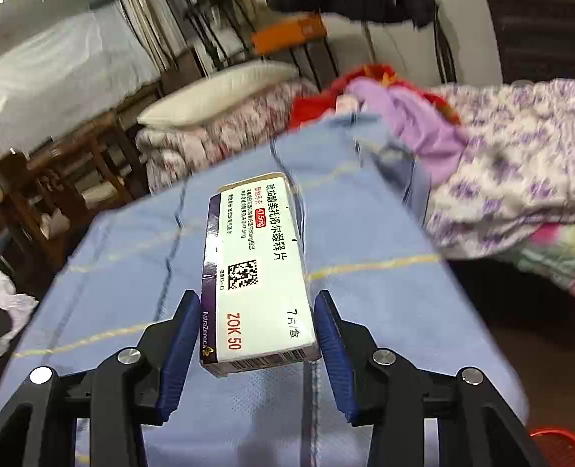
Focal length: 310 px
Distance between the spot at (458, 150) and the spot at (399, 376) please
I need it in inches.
23.4 in
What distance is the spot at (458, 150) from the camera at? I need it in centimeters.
53.4 cm
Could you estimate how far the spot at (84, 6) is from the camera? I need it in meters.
2.043 m
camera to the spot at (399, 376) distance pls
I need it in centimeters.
7.2 cm
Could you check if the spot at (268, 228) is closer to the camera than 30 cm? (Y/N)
Y
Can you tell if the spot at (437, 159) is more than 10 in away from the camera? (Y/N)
Y
